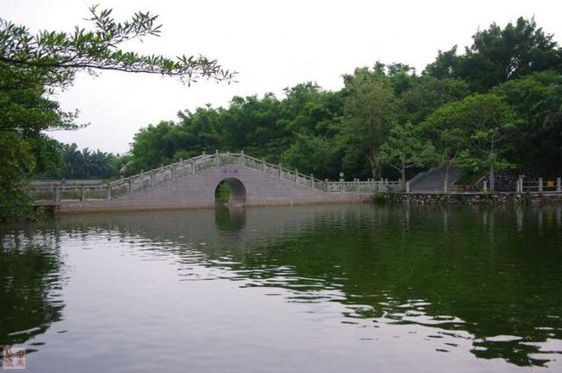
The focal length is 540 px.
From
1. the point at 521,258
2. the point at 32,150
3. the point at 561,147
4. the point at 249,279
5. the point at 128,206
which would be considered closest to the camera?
the point at 249,279

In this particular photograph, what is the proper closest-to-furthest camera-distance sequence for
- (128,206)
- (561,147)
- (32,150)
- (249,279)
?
(249,279) < (32,150) < (128,206) < (561,147)

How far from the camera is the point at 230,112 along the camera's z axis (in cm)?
5275

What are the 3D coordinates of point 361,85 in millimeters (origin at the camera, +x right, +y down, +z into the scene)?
(6024, -7571, 40812)

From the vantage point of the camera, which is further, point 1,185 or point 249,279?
point 1,185

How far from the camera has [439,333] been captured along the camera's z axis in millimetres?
6816

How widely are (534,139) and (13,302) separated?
117 feet

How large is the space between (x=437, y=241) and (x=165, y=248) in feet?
24.9

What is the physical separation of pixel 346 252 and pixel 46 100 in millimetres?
15375

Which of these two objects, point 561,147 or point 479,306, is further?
point 561,147

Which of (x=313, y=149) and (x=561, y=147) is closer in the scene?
(x=561, y=147)

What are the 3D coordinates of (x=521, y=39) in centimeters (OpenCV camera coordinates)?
(2075, -1275, 4703)

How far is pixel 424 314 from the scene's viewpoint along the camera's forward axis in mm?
7668

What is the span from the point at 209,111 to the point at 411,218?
35642 millimetres

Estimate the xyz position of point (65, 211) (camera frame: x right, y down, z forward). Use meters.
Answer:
(-10.85, 1.24, 27.39)

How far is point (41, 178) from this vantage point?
60781 mm

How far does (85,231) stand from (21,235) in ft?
7.38

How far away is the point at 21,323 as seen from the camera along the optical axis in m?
7.40

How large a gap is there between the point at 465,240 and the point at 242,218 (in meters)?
12.5

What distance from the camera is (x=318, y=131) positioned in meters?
48.0

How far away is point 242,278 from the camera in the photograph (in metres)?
10.4

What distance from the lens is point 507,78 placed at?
46719 millimetres

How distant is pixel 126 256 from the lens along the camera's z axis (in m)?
13.3
